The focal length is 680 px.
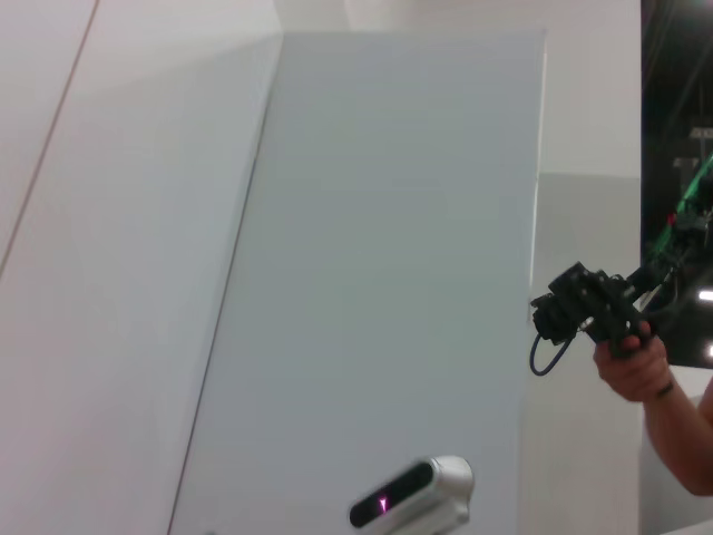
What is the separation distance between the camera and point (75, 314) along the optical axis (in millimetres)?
575

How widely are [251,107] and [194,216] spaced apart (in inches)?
8.56

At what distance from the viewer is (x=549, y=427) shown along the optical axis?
176.7 cm

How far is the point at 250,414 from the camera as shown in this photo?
0.802 m

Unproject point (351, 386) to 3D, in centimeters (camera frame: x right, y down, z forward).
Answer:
(0.3, 13.7, 80.3)

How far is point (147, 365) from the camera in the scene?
0.692 meters

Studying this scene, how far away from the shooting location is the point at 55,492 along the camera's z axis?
55.8cm

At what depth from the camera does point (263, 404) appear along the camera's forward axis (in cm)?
80.5

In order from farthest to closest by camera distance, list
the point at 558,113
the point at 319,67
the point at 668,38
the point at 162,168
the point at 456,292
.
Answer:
the point at 668,38 > the point at 558,113 > the point at 319,67 > the point at 456,292 > the point at 162,168

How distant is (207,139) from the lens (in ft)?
2.640

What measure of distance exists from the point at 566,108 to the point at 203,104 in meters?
1.422

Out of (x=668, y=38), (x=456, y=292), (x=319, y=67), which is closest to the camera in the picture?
(x=456, y=292)

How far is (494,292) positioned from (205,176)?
14.79 inches

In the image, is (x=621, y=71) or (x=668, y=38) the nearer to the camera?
(x=621, y=71)

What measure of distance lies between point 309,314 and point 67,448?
342 millimetres

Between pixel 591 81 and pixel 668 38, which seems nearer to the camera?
pixel 591 81

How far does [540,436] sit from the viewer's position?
1.745 m

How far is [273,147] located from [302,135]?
4.4cm

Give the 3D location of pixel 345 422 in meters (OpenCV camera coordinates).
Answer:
(-0.004, 0.176, 0.786)

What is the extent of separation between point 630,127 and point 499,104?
3.826 feet

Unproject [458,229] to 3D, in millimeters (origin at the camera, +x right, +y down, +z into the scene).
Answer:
(140, -54, 873)

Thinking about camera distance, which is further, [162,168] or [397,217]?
[397,217]

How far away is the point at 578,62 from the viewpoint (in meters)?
1.951
